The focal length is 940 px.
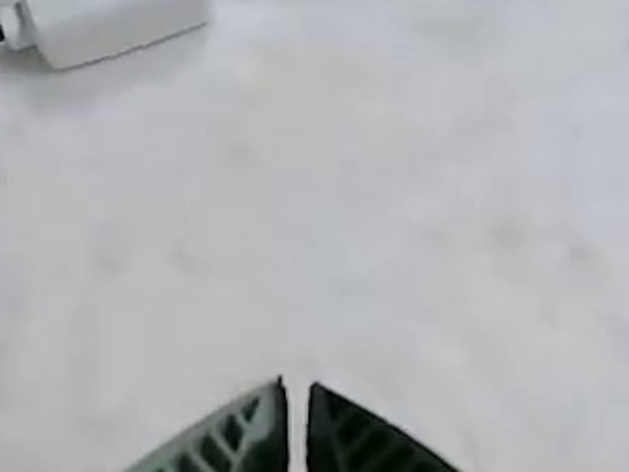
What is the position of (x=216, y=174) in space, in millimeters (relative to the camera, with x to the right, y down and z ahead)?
(-23, -14, 217)

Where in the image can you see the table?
[507, 222]

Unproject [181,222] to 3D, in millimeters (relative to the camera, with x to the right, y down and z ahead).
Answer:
(-30, -3, 215)

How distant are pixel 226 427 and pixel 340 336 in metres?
0.09

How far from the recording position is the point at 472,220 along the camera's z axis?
0.21m

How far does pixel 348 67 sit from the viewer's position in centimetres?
22.3

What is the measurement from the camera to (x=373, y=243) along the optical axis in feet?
0.70

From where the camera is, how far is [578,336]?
208 mm

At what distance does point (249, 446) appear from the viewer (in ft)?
0.37

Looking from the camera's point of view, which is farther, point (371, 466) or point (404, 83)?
point (404, 83)

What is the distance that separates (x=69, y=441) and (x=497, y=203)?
10.8 centimetres

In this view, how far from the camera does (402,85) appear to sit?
0.22 meters

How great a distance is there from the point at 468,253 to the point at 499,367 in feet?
0.09

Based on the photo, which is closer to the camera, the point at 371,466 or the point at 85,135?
the point at 371,466

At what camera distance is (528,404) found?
204 millimetres

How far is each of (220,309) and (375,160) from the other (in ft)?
0.16

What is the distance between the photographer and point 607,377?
0.674 feet

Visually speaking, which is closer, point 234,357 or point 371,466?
point 371,466
